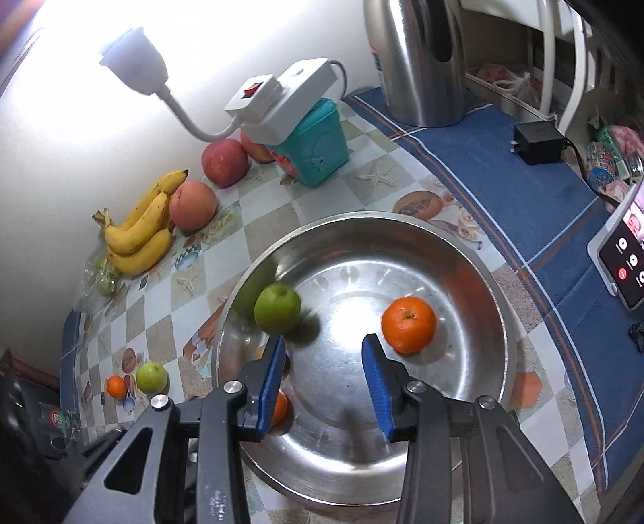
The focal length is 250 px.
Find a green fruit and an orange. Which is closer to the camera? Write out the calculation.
Green fruit: at (278, 308), depth: about 19.4 cm
Orange: at (409, 324), depth: about 15.3 cm
Compare the depths: 15.3 < 19.4
Closer to the camera: orange
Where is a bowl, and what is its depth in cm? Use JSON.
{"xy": [499, 306], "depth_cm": 13.5}
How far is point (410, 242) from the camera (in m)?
0.191
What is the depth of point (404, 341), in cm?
15.5
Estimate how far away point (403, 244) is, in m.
0.197
